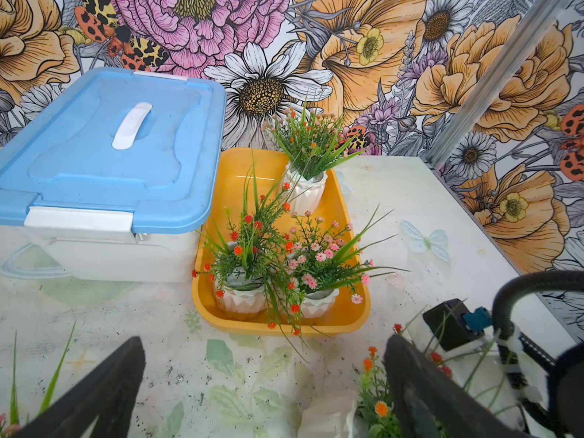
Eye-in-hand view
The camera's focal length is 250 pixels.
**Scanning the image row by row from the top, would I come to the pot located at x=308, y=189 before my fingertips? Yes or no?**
yes

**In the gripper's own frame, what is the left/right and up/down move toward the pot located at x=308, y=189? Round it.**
right: 0.08 meters, then down: 0.09 meters

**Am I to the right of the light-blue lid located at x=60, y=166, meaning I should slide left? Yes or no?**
yes

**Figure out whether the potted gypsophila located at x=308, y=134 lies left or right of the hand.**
right

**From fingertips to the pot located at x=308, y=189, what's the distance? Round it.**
approximately 0.40 meters

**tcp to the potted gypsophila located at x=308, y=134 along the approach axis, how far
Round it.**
approximately 0.40 meters

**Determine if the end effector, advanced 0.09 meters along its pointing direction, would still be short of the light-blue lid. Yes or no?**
yes

